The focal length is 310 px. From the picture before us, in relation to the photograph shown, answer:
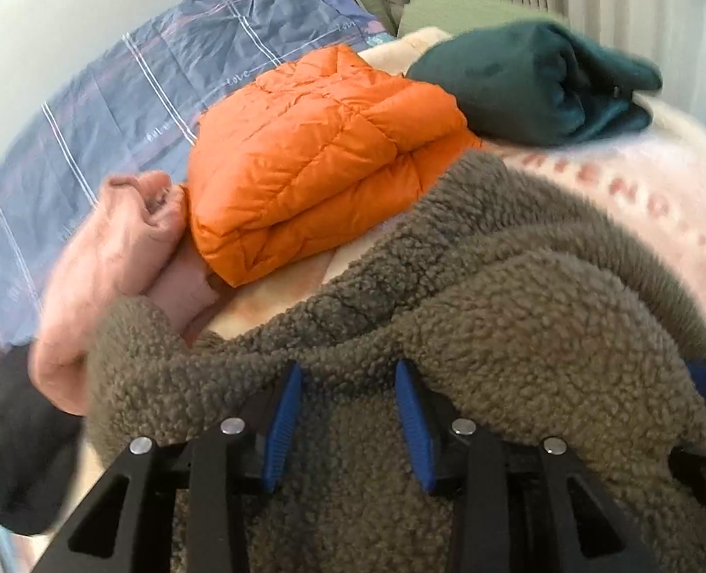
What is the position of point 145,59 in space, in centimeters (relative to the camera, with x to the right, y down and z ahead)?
(-53.2, -59.5, 50.4)

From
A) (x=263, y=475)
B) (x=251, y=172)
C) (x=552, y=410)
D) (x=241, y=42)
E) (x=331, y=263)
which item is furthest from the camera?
(x=241, y=42)

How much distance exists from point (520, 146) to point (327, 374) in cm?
25.6

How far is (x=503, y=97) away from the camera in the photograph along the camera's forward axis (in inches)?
7.91

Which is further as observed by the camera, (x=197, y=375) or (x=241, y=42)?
(x=241, y=42)

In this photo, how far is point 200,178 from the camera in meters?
0.20

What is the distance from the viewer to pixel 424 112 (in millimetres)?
171

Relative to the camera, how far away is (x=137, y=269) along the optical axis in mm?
170

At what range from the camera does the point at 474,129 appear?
267 millimetres

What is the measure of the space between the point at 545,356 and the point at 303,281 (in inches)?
5.92

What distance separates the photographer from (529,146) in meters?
0.23

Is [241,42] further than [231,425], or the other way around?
[241,42]

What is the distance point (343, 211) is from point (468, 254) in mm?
86

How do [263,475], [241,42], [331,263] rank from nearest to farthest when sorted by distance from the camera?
[263,475] < [331,263] < [241,42]

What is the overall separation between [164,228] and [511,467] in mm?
217

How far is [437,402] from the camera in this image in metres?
0.09

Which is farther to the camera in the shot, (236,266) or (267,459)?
(236,266)

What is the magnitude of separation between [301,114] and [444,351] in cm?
16.3

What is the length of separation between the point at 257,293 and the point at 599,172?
284 mm

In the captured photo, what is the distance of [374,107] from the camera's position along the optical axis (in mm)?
170

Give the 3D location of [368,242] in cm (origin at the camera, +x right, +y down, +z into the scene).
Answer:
(1.0, -2.9, 19.9)

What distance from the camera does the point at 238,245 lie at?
0.18 metres

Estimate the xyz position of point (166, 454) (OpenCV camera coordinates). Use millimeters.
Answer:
(-50, 45, 64)
